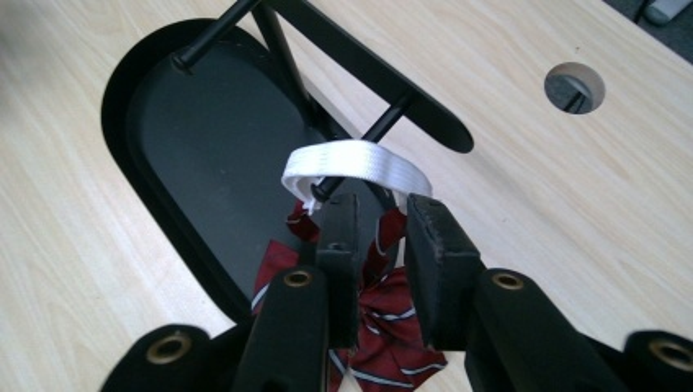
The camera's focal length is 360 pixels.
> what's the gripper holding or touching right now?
it seems to be holding the dark red striped bow tie, with its white band looped over a peg of the black stand.
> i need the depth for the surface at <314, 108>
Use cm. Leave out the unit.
28.7
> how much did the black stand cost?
can't tell from the photo
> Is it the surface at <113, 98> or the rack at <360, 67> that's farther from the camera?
surface at <113, 98>
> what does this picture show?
a black gripper over a light wooden table, with a dark red striped bow tie on a white band by a black stand that has a tray-like base.
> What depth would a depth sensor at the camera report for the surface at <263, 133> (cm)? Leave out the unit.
31.0
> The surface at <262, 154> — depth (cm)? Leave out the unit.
30.6
